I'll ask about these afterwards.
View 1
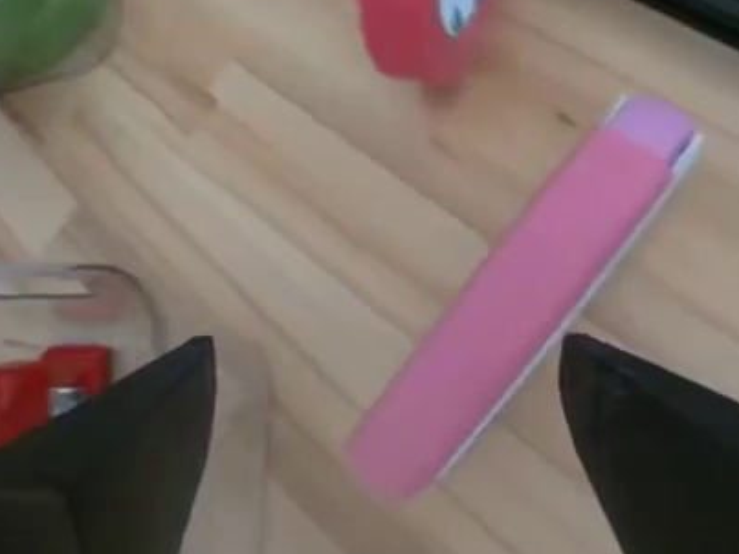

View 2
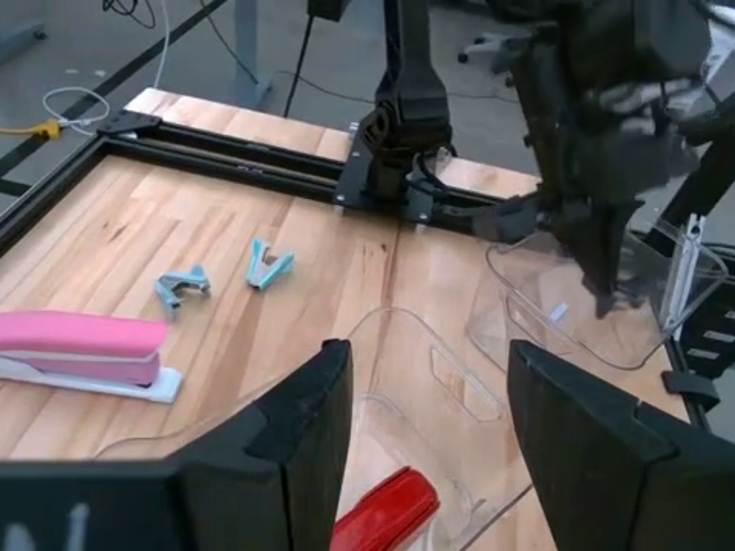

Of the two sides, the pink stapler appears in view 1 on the right.
